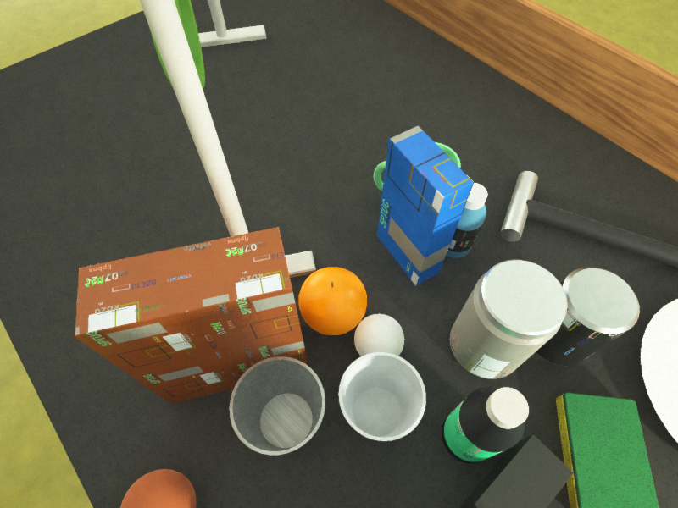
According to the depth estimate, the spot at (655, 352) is 51.1 cm from the camera.
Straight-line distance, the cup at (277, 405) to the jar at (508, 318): 26.2 cm.
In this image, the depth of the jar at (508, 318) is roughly 40.4 cm.
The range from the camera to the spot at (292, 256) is 58.4 cm.
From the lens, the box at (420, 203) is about 46.2 cm away.
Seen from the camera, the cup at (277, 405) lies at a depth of 49.4 cm.
